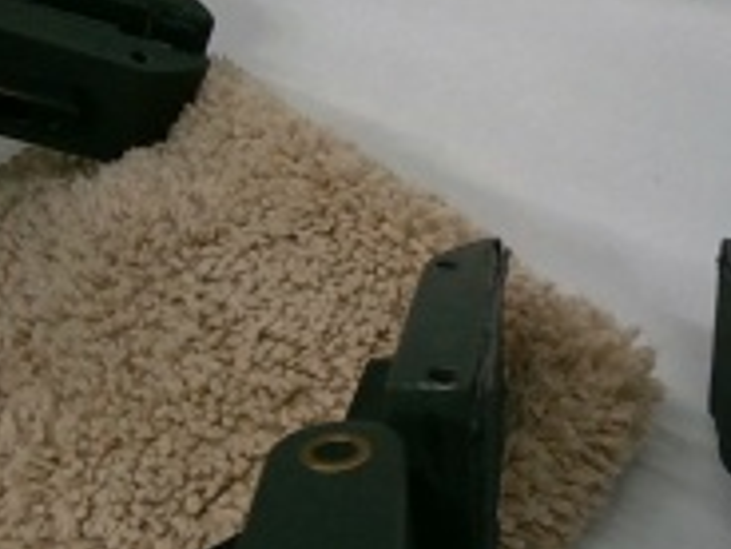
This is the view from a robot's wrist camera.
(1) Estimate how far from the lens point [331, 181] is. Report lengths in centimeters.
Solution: ~13.1 cm
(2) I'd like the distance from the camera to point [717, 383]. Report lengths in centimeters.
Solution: ~9.3 cm
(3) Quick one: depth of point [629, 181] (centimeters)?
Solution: ~13.1 cm
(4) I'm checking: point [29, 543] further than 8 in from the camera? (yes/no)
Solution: no
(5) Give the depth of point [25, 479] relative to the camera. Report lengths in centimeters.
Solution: ~11.4 cm
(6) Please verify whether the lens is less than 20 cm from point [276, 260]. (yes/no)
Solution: yes
